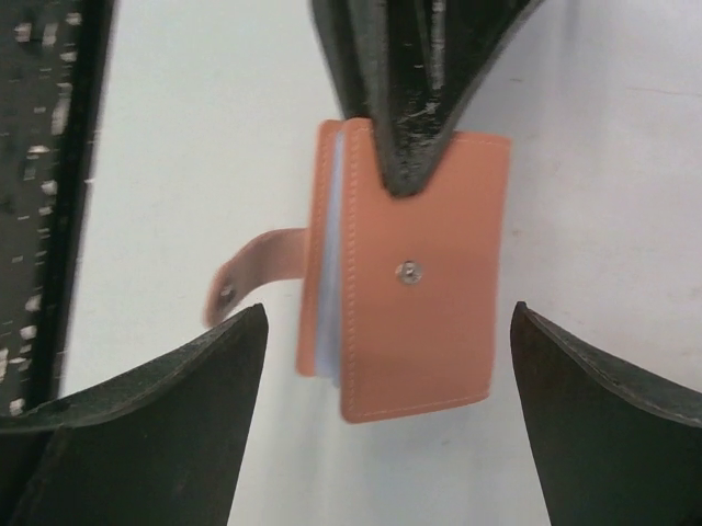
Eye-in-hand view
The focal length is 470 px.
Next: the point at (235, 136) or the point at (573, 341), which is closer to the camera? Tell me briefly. Looks like the point at (573, 341).
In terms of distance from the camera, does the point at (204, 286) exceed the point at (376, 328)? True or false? true
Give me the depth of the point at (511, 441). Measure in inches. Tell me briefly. The camera is 12.2 inches from the point at (511, 441).
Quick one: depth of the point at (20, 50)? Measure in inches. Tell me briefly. That's 8.9 inches.
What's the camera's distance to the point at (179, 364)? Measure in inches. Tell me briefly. Estimated at 3.9 inches.
